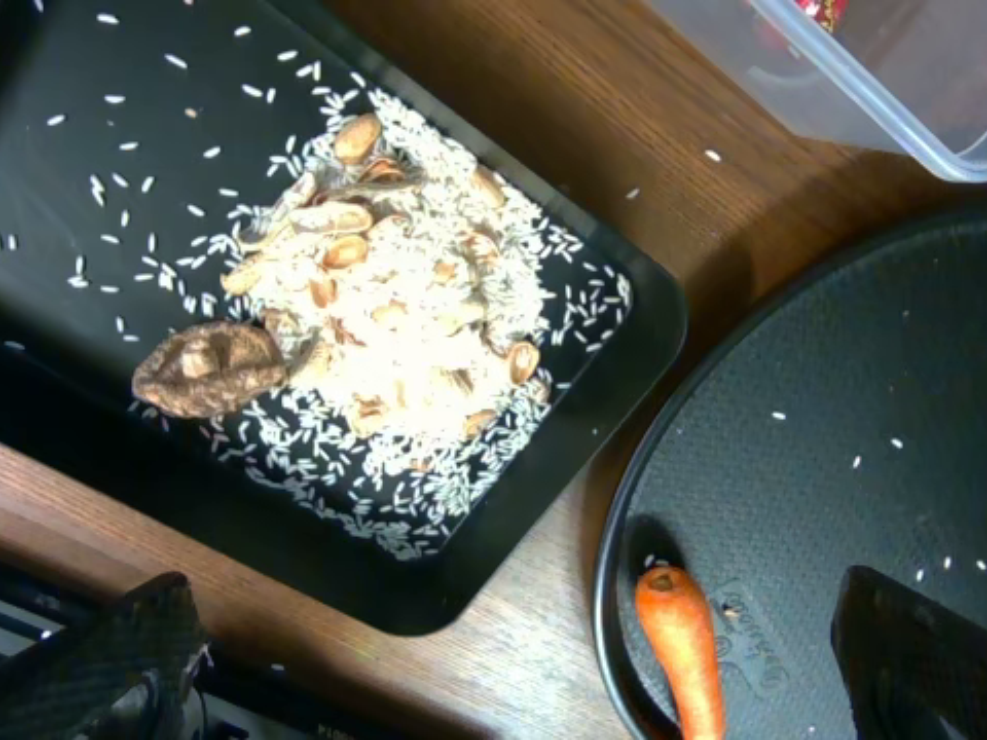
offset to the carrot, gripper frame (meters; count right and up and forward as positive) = +0.072, -0.168, +0.163
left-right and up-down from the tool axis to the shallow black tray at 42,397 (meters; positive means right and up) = -0.185, -0.050
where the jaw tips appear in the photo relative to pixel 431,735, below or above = above
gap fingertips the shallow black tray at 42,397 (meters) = 0.246
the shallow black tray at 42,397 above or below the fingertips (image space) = above
